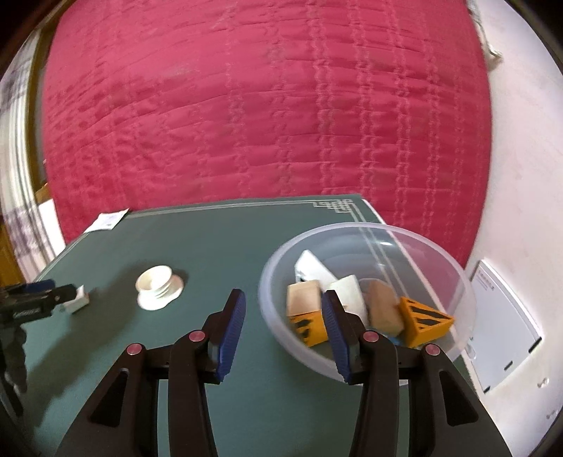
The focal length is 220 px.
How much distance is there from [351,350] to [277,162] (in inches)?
18.51

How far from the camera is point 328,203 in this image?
45.0 cm

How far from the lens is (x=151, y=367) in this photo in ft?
0.199

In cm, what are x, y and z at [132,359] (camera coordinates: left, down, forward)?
(5.5, 4.5, 5.6)

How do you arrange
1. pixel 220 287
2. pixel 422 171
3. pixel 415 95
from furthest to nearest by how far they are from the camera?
pixel 422 171, pixel 415 95, pixel 220 287

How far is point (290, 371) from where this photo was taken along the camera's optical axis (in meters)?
0.154

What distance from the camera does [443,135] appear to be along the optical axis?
40.9cm

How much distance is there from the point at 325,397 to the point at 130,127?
0.692 metres

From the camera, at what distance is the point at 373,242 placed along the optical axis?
282 millimetres

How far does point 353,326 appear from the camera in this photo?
8.3 centimetres

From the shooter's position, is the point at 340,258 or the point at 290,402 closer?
the point at 290,402

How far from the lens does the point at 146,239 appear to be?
1.223 ft

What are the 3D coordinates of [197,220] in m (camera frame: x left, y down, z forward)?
(0.174, -0.035, 0.425)

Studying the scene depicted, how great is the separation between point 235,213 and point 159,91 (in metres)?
0.391

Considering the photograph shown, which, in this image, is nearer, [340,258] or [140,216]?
[340,258]

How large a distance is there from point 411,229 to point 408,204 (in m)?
0.076

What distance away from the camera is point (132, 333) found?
0.182m
